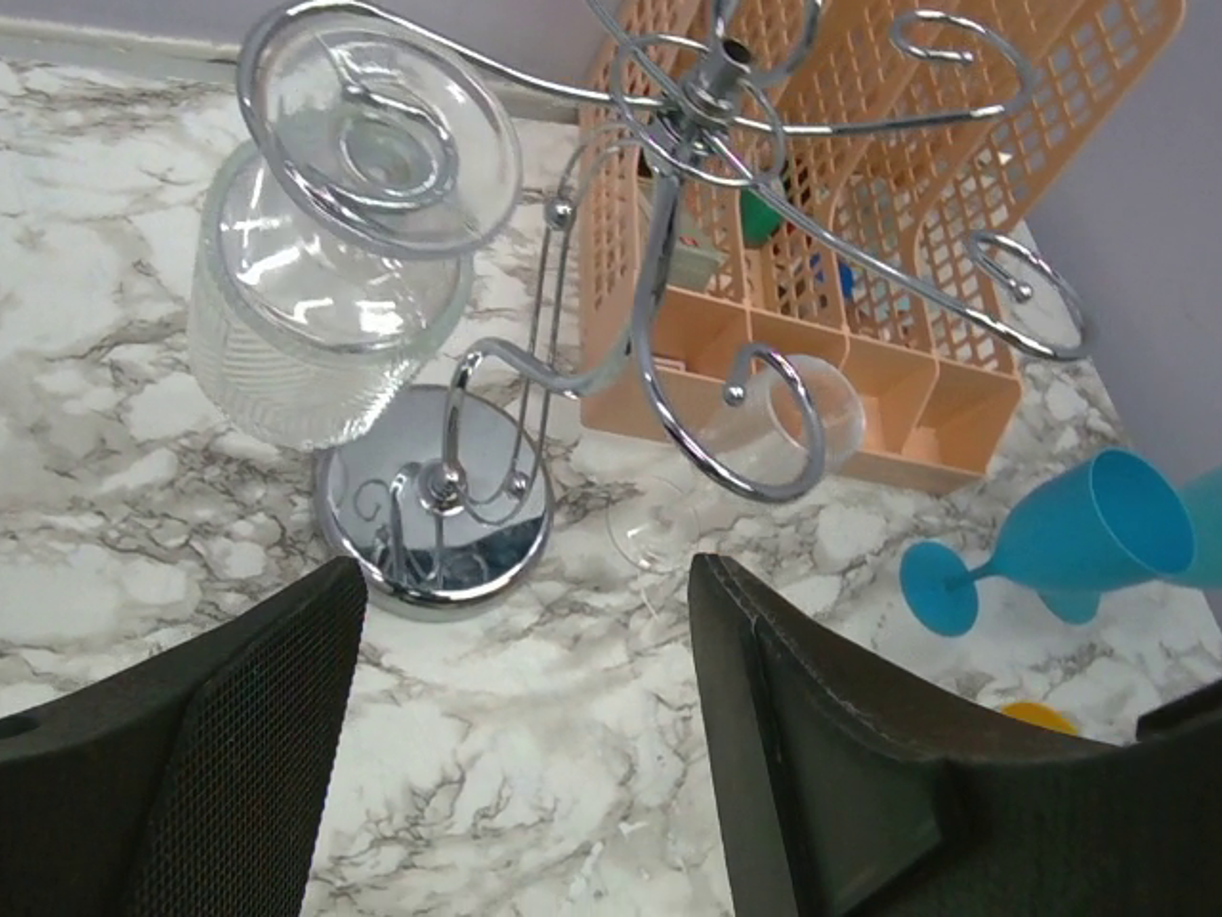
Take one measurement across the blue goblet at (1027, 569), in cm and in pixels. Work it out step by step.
True size ≈ 18.3 cm
Opposite edges: (922, 622), (1176, 495)
Size in pixels = sqrt((1176 - 922)^2 + (622 - 495)^2) = 284 px
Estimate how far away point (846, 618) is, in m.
0.589
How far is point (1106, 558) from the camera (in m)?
0.482
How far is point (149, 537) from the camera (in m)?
0.438
